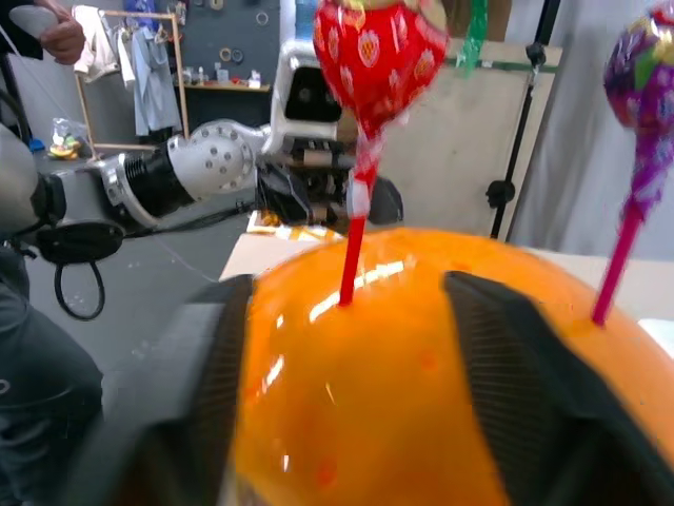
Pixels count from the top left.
Which is farther from the spot the photo was taken from, point (570,210) or the red stick at (354,259)? point (570,210)
Which is at less depth: point (621,49) or point (609,388)? Point (609,388) sits closer.
